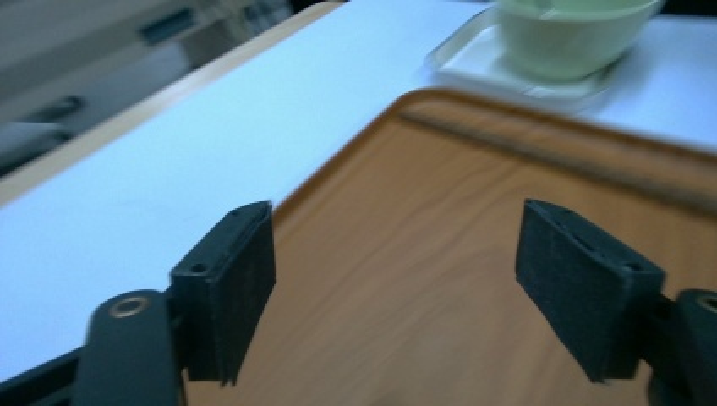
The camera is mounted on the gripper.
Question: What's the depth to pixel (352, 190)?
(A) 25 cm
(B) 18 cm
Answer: (A) 25 cm

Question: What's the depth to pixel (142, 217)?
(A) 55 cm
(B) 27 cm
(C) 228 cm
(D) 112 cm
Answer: (B) 27 cm

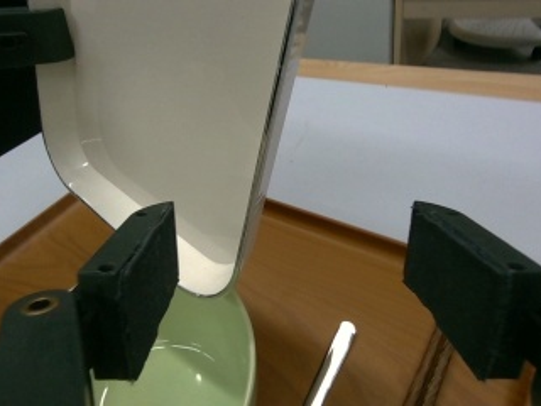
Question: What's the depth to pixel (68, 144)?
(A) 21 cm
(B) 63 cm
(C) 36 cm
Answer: (A) 21 cm

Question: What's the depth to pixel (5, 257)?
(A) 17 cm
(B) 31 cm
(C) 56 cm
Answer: (B) 31 cm

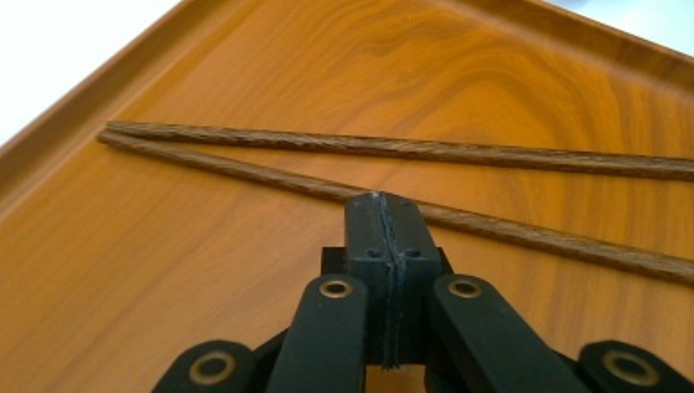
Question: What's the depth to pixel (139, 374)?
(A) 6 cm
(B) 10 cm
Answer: (B) 10 cm

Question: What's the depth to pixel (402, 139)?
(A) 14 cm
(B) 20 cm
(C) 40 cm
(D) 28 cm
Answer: (A) 14 cm

